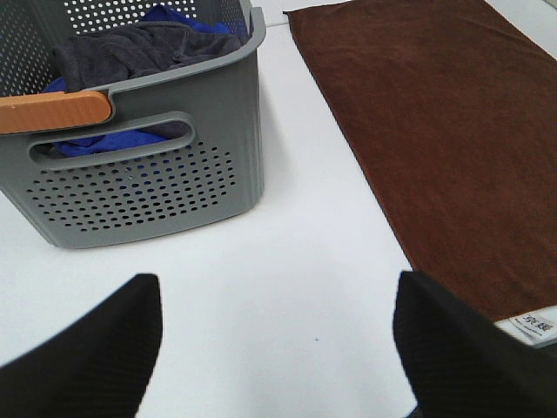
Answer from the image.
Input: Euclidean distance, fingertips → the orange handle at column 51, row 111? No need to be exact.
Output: 23 cm
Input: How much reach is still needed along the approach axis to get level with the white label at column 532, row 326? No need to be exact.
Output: 19 cm
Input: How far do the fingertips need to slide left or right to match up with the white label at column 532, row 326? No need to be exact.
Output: 21 cm to the right
